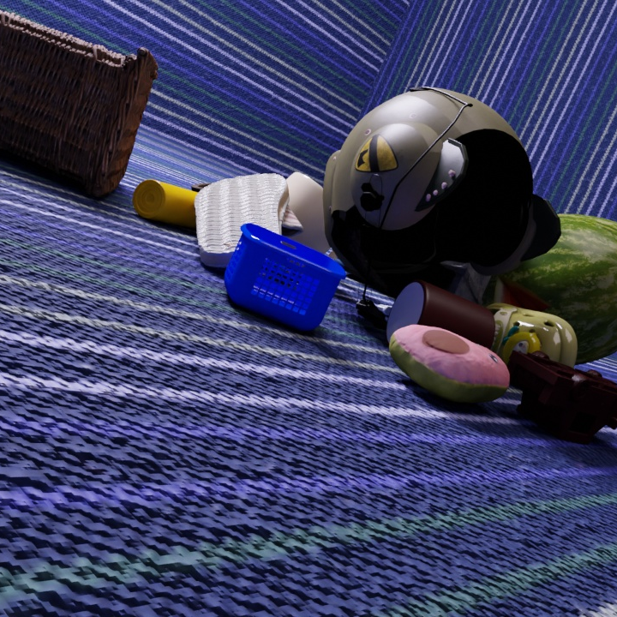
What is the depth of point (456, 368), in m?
0.638
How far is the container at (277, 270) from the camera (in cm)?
67.7
